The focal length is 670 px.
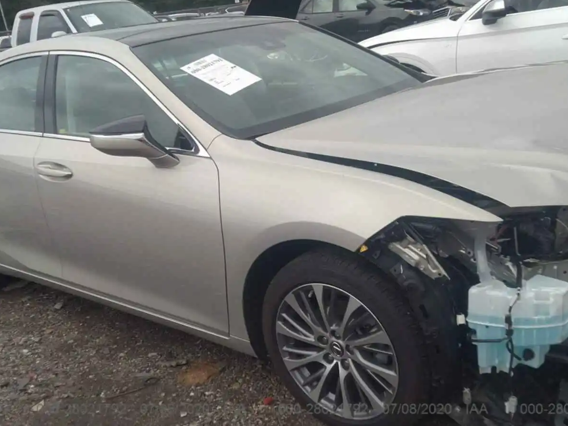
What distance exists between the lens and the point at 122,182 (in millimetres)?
3010

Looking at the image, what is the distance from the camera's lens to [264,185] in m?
2.59

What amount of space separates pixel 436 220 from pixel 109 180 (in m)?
1.55

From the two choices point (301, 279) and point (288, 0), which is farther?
point (288, 0)

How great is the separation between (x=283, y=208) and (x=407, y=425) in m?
0.92

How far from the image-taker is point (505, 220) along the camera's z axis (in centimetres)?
222

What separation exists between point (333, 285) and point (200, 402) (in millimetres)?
1011

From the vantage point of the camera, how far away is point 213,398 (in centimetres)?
303

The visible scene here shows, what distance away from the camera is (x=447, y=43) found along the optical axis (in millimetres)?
6293

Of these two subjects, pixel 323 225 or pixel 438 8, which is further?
pixel 438 8

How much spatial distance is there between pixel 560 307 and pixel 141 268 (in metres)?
1.79

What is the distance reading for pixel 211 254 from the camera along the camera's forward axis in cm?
276

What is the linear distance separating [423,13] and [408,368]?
1127 centimetres

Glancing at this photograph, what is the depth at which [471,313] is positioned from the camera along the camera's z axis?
2202mm

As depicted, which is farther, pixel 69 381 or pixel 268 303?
pixel 69 381

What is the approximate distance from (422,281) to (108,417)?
1.63 meters

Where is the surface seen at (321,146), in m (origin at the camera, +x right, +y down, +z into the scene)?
(0.15, -0.26, 2.64)

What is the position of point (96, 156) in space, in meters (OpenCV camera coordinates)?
(-0.89, -0.26, 3.15)

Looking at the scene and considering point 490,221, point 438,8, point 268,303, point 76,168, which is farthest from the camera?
point 438,8

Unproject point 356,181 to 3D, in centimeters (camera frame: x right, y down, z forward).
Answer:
(26, -11, 240)

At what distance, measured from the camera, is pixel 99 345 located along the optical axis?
3.64m

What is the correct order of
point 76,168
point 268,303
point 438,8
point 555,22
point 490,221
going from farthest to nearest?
point 438,8 → point 555,22 → point 76,168 → point 268,303 → point 490,221

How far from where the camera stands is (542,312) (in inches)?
83.9
